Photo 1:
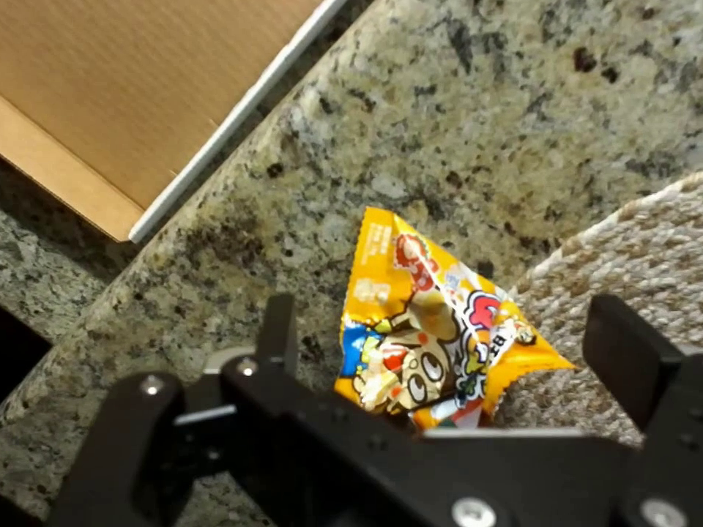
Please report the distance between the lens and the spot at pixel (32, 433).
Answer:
11.9 inches
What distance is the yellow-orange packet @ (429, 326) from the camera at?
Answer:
8.6 inches
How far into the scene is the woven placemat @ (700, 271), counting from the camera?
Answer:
9.0 inches
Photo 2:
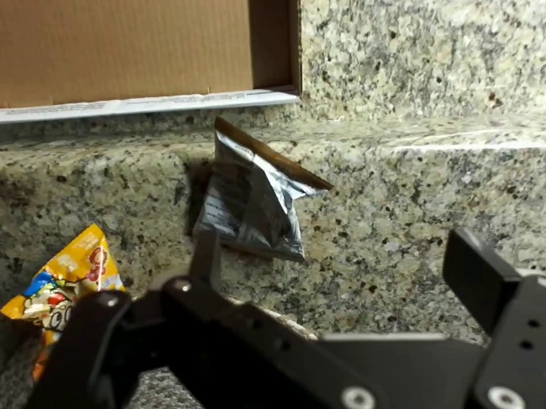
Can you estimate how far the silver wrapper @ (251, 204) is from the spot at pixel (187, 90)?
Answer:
6.4 inches
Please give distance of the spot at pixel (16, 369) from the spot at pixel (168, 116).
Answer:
10.8 inches
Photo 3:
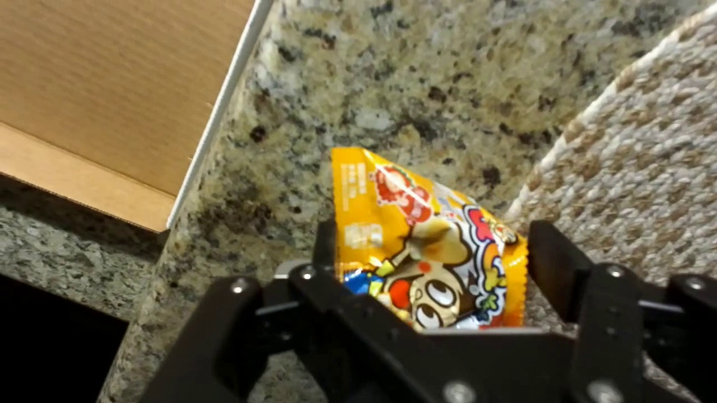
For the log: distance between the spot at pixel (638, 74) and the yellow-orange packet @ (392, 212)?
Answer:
4.3 inches
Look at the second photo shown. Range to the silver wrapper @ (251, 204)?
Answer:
11.7 inches
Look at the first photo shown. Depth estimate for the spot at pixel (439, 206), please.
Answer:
9.0 inches
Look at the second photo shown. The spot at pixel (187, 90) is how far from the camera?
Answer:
15.6 inches
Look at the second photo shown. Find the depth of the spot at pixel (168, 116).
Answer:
16.1 inches
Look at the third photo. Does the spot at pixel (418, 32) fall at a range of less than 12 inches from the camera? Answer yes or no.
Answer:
yes
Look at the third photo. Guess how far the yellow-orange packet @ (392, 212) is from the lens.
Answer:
5.8 inches
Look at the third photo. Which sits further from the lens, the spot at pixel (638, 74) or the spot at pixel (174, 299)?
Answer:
the spot at pixel (174, 299)
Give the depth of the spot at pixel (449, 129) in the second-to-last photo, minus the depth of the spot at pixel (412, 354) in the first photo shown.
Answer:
5.4 inches
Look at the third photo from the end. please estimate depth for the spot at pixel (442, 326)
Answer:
8.3 inches
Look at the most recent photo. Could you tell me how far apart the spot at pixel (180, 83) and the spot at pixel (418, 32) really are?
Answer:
7.3 inches
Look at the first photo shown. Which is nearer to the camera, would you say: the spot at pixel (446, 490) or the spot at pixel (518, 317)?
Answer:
the spot at pixel (446, 490)
